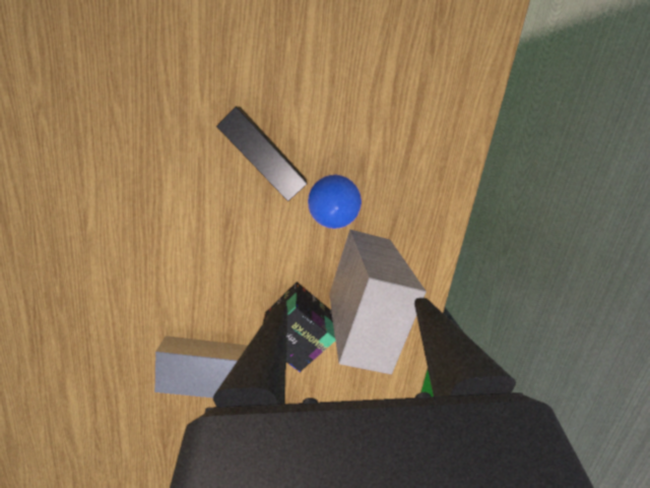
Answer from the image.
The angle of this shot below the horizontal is 70 degrees.
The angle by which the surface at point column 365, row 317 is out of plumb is 90 degrees.
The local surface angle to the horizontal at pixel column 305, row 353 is 0 degrees.
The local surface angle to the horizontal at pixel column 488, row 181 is 90 degrees.
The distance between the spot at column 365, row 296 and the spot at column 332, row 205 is 100 mm.
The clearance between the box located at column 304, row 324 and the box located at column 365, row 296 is 14 mm.
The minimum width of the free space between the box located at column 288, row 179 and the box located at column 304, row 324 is 106 mm.
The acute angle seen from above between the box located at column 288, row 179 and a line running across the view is 48 degrees.
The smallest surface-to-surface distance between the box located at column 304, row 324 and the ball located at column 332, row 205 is 85 mm.
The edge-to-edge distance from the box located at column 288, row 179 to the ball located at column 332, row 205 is 6 mm.
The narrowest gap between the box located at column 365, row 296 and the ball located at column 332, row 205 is 16 mm.
